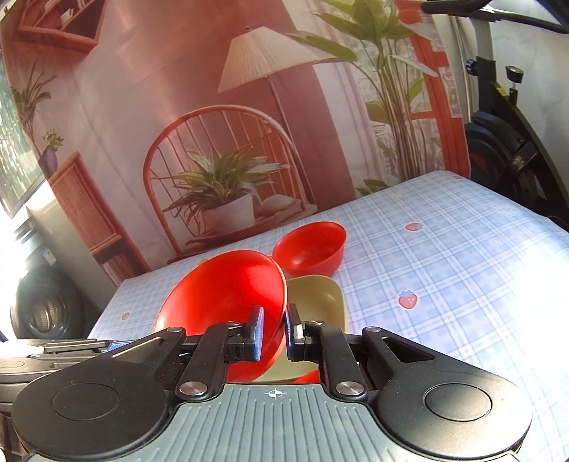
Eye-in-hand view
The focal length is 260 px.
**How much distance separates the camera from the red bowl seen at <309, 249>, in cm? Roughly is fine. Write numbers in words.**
Forty-four centimetres.

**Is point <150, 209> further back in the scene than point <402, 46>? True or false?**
True.

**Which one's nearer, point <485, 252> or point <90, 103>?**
Point <485, 252>.

